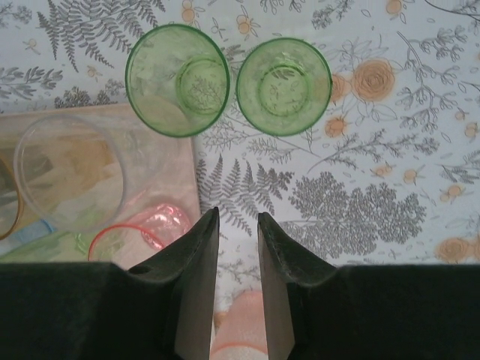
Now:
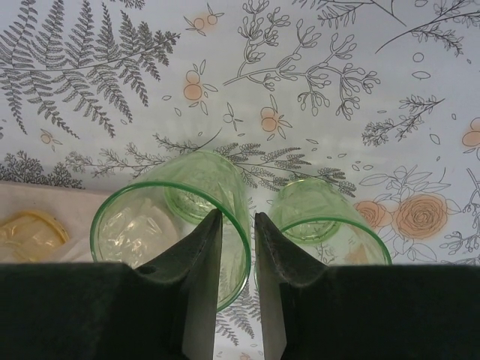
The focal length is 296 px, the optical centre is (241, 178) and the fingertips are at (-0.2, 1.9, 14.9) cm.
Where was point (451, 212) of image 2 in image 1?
[395, 71]
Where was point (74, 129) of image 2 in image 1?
[110, 61]
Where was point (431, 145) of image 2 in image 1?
[364, 18]
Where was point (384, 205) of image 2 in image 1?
[342, 75]
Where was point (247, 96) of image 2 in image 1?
[226, 9]
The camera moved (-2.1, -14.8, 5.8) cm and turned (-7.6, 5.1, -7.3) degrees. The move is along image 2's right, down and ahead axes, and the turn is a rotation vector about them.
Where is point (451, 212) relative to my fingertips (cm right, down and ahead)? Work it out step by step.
Same point in image 1: (395, 71)
Lens distortion: small
Corrected for the turn = (395, 71) rotated by (7.6, -5.1, 7.3) degrees = (385, 50)
Disparity in y = 50 - 212 = -162 px
Pixels from centre = 50 - 178 = -128 px
Depth = (focal length · move down - pixels from centre · move ahead) / disparity = (296 · (-14.8) - (-128) · 5.8) / (-162) = (-4380.8 - (-742.4)) / (-162) = -3638.4 / (-162) = 22.5 cm
Right of the camera = (x - centre x) · depth / focal length = (451 - 241) · 22.5 / 296 = 16.0 cm
Down from the camera = (y - centre y) · depth / focal length = (212 - 178) · 22.5 / 296 = 2.6 cm
Offset = (right, down, depth) - fingertips = (16.0, 2.6, 22.5) - (-0.2, 1.9, 14.9) = (16.2, 0.7, 7.6) cm
Between the fingers? no
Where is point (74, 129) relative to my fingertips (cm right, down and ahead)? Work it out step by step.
Same point in image 1: (110, 61)
Lens distortion: small
Corrected for the turn = (110, 61) rotated by (7.6, -5.1, 7.3) degrees = (87, -14)
Disparity in y = -14 - 129 = -143 px
Pixels from centre = -14 - 178 = -192 px
Depth = (focal length · move down - pixels from centre · move ahead) / disparity = (296 · (-14.8) - (-192) · 5.8) / (-143) = (-4380.8 - (-1113.6)) / (-143) = -3267.2 / (-143) = 22.8 cm
Right of the camera ≈ -13.0 cm
Down from the camera ≈ -3.9 cm
Offset = (right, down, depth) - fingertips = (-13.0, -3.9, 22.8) - (-0.2, 1.9, 14.9) = (-12.8, -5.8, 7.9) cm
Between the fingers? no
